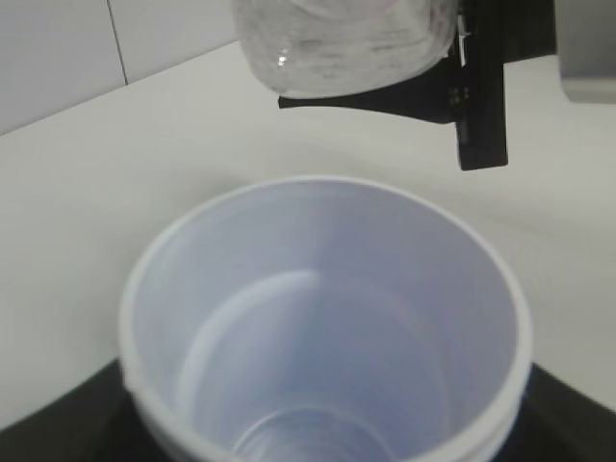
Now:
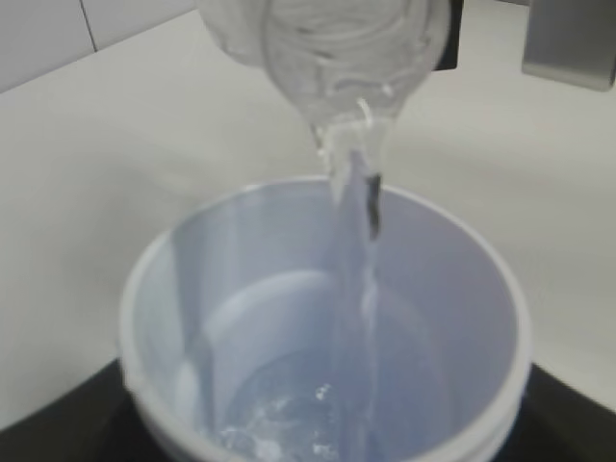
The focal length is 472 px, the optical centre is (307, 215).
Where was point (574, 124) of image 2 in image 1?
[592, 171]
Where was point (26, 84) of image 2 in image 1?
[59, 113]
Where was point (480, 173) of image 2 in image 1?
[499, 217]
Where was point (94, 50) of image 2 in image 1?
[125, 83]
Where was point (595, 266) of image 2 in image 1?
[614, 316]
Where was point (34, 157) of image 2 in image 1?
[64, 185]
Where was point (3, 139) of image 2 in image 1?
[35, 166]
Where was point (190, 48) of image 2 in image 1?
[216, 84]
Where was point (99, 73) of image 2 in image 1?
[129, 105]
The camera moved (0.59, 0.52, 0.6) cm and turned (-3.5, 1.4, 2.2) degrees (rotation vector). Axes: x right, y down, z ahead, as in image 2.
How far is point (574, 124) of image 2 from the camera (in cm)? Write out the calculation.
In image 1: (592, 171)
Lens distortion: small
With the camera's turn undone = (592, 171) rotated by (3.5, -1.4, -2.2) degrees = (576, 132)
Parallax in y = 132 - 124 = 8 px, too small to triangulate
Estimated depth ≈ 39.7 cm
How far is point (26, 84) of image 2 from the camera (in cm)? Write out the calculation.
In image 1: (59, 113)
Lens distortion: small
With the camera's turn undone = (59, 113) rotated by (3.5, -1.4, -2.2) degrees = (36, 91)
Parallax in x = 36 - 26 = 10 px
Pixels from centre = 36 - 307 = -271 px
Depth = (focal length × move right - pixels from centre × move ahead) / parallax = (472 × 0.59 - (-271) × 0.6) / 10 = (278.48 - (-162.6)) / 10 = 441.08 / 10 = 44.1 cm
